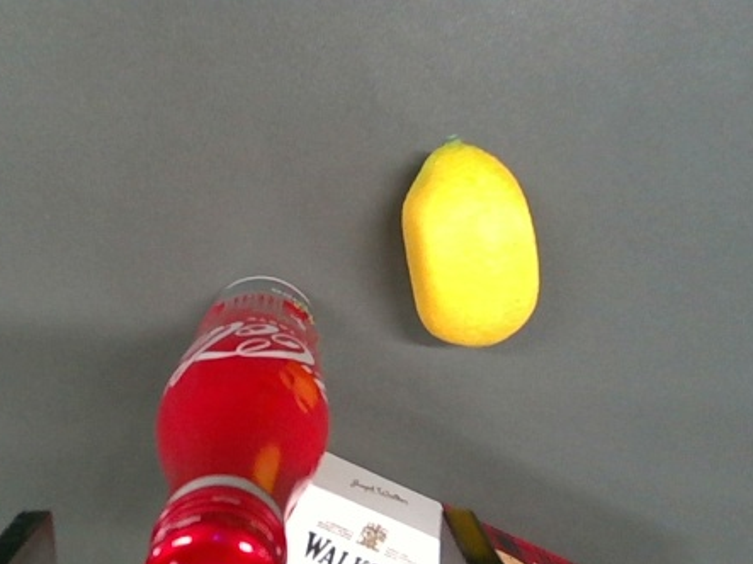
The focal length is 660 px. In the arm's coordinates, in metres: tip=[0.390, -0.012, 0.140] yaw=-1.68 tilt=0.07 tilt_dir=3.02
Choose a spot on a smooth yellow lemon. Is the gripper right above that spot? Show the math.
Smooth yellow lemon: pixel (471, 245)
Where the gripper would land: (240, 522)
Offset right in the image ≈ 0.082 m
Offset up in the image ≈ 0.052 m
Image right, in the arm's axes = (cos(yaw), sin(yaw)) = (cos(-1.68), sin(-1.68)) = (-0.109, -0.994)
Image up, in the arm's axes = (-sin(yaw), cos(yaw)) = (0.994, -0.109)
Move = offset right × image right + offset up × image up = 0.082 × (-0.109, -0.994) + 0.052 × (0.994, -0.109) = (0.043, -0.087) m
Goal = tip + move = (0.390, -0.012) + (0.043, -0.087) = (0.433, -0.099) m
Distance to move = √(0.043² + (-0.087)²) = 0.097 m
Lined up (within 0.02 m)? 0.097 ≥ 0.02, so no
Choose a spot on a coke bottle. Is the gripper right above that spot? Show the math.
Coke bottle: pixel (233, 459)
Where the gripper would land: (240, 522)
Offset right in the image ≈ -0.002 m
Offset up in the image ≈ 0.016 m
Image right, in the arm's axes = (cos(yaw), sin(yaw)) = (cos(-1.68), sin(-1.68)) = (-0.109, -0.994)
Image up, in the arm's axes = (-sin(yaw), cos(yaw)) = (0.994, -0.109)
Move = offset right × image right + offset up × image up = -0.002 × (-0.109, -0.994) + 0.016 × (0.994, -0.109) = (0.016, 0.000) m
Goal = tip + move = (0.390, -0.012) + (0.016, 0.000) = (0.406, -0.012) m
Distance to move = √(0.016² + 0.000²) = 0.016 m
Lined up (within 0.02 m)? 0.016 < 0.02, so yes
